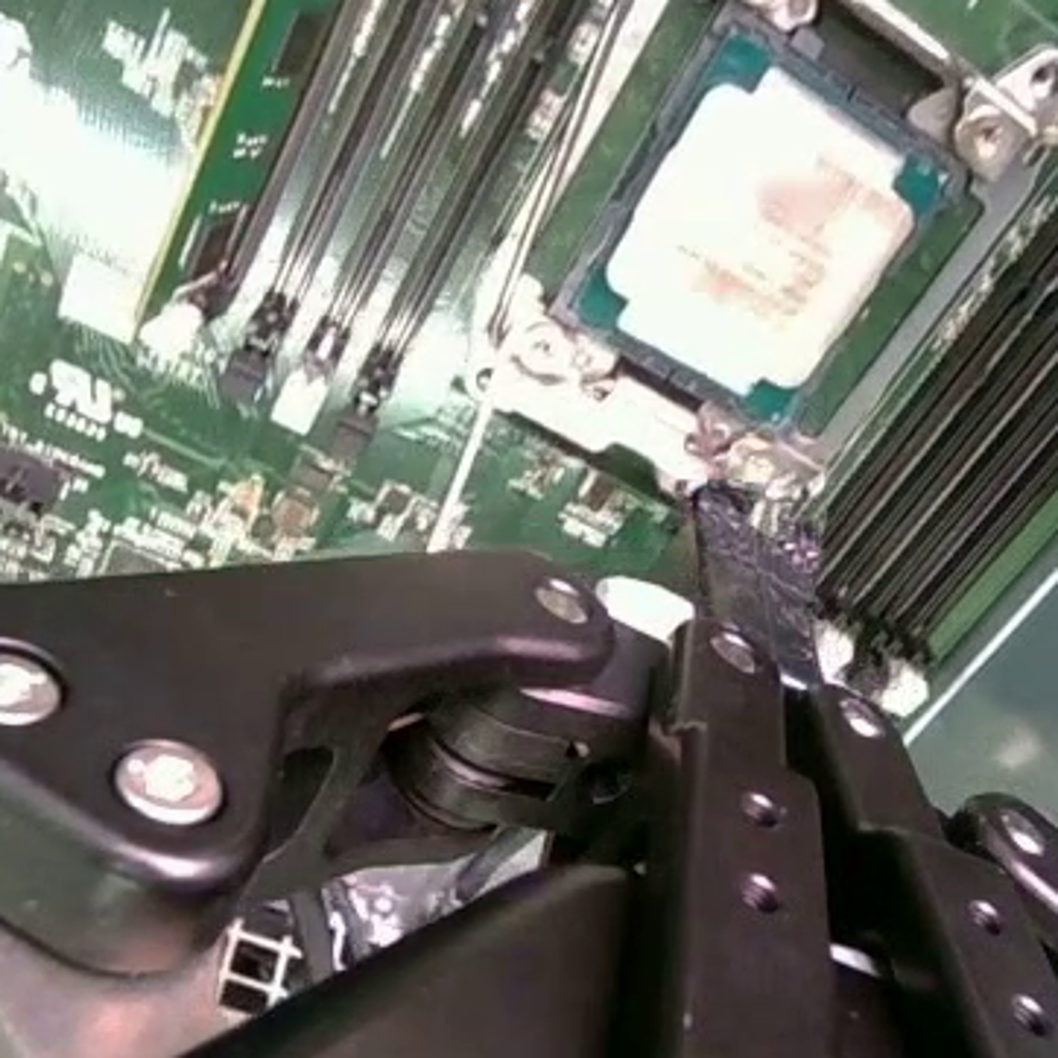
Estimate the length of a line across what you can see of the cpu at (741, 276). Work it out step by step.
True span ~ 5.9 cm
Opposite edges: (675, 389), (855, 87)
Span in the image = sqrt((855 - 675)**2 + (389 - 87)**2) = 352 px
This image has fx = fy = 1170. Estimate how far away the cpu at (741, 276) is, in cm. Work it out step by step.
Distance = focal length * true span / span in the image = 1170 * 5.9 / 352 = 19.6 cm
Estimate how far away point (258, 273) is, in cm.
19.9
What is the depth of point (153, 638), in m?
0.08
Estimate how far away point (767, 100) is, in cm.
18.6
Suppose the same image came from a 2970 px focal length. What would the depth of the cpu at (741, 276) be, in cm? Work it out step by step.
Distance = focal length * true span / span in the image = 2970 * 5.9 / 352 = 49.8 cm
